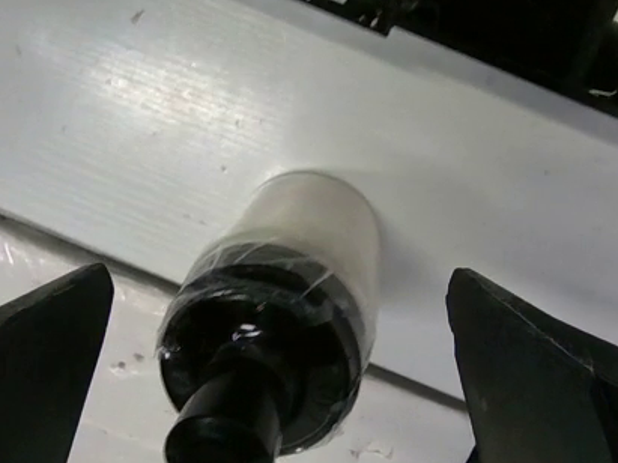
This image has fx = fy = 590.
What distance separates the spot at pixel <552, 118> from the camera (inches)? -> 9.1 inches.
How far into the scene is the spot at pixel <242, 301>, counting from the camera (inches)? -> 6.0 inches.
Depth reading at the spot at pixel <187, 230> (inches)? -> 10.6 inches.
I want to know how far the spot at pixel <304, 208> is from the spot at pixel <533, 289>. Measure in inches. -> 4.5 inches.
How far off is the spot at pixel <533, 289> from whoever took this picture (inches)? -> 10.1 inches.
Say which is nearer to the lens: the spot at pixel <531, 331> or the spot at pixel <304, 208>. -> The spot at pixel <531, 331>.
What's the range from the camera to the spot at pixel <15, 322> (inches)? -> 4.1 inches.
